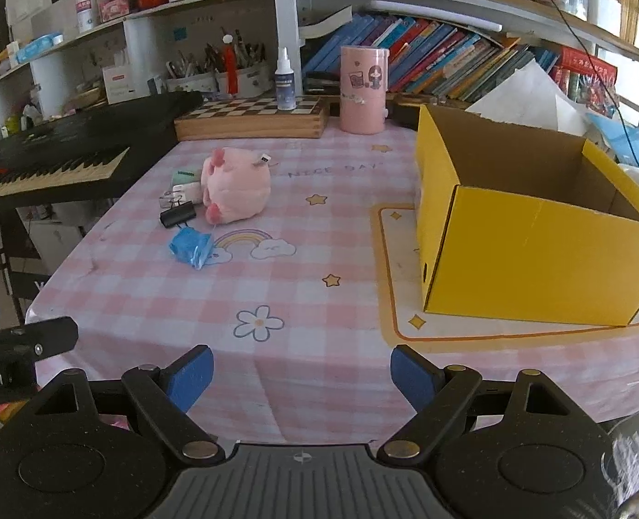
distance from camera to the clip at pixel x=178, y=215?
A. 80.0 cm B. 36.9 cm
Answer:
B.
Which is nearest the camera out of the plush at pixel x=236, y=182 and the surface at x=338, y=368?
A. the surface at x=338, y=368 B. the plush at pixel x=236, y=182
Answer:
A.
how far away is the surface at x=25, y=136 from the camera in this shot
A. 68.4 cm B. 129.2 cm
Answer:
A.
Camera distance of the packet at pixel x=188, y=246?
A. 18.2 cm B. 31.0 cm
Answer:
B.
Which one is closer to the lens, the surface at x=11, y=316 or the box at pixel x=539, y=228, in this image?
A. the box at pixel x=539, y=228 B. the surface at x=11, y=316
Answer:
A.
